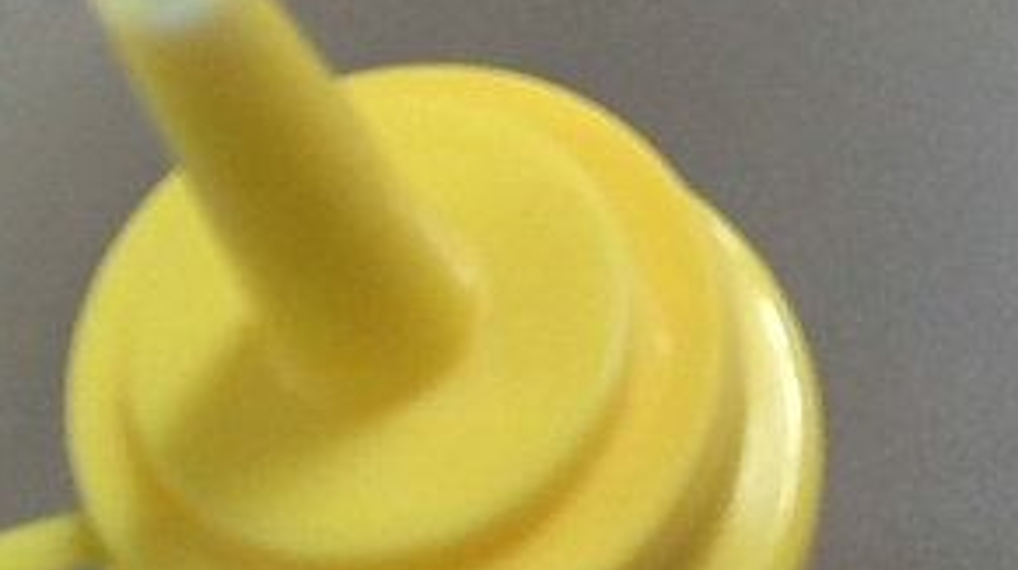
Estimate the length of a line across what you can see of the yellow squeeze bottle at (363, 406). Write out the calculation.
Real span: about 5.6 cm
Edges: (67, 391), (821, 430)
Span in the image = sqrt((821 - 67)^2 + (430 - 391)^2) = 755 px
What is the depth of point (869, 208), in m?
0.245
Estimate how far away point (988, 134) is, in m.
0.250
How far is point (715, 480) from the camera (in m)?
0.095
